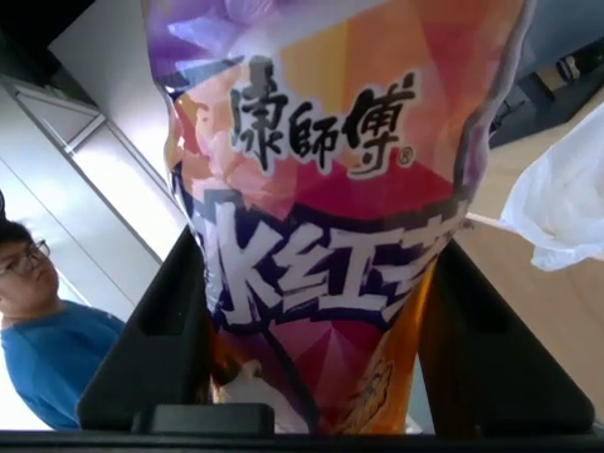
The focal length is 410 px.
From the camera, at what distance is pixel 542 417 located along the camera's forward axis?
0.066m

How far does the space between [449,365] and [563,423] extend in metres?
0.021

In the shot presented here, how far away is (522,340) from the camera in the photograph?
0.079m

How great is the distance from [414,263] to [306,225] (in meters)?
0.023

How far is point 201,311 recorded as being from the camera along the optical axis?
84 millimetres

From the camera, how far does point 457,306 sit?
0.288ft

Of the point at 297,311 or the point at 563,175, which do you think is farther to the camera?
the point at 563,175

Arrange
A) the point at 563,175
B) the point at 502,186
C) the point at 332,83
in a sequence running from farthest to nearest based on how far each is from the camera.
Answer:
the point at 502,186
the point at 563,175
the point at 332,83

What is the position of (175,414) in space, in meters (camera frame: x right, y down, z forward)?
(-0.019, 0.029, 0.061)

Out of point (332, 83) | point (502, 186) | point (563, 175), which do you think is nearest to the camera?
point (332, 83)

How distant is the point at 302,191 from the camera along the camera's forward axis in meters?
0.063

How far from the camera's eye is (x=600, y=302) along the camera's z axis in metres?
1.171

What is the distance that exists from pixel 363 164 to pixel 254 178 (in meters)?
0.017

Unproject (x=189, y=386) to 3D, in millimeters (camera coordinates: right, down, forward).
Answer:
(-19, 28, 70)

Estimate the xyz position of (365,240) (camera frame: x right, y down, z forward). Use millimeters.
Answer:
(11, 2, 69)

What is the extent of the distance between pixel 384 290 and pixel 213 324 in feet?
0.114

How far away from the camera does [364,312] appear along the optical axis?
7.7 cm

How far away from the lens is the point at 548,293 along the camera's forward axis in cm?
117.9

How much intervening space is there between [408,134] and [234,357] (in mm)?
54

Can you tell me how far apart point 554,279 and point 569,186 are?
29.87 inches

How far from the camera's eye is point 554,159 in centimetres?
52.0

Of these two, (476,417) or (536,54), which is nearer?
(476,417)
